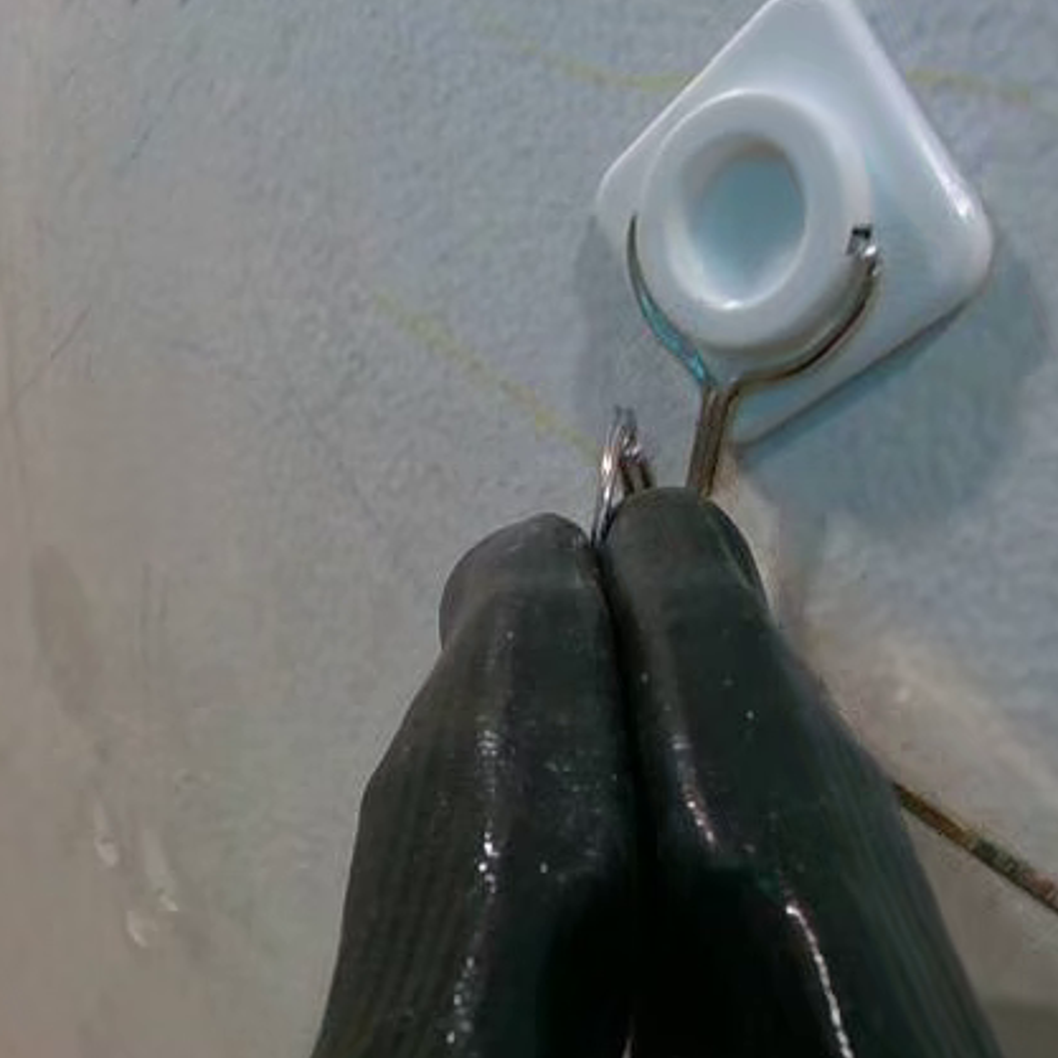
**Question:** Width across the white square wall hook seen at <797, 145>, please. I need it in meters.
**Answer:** About 0.035 m

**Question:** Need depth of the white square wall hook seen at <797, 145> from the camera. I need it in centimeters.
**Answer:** About 10.9 cm

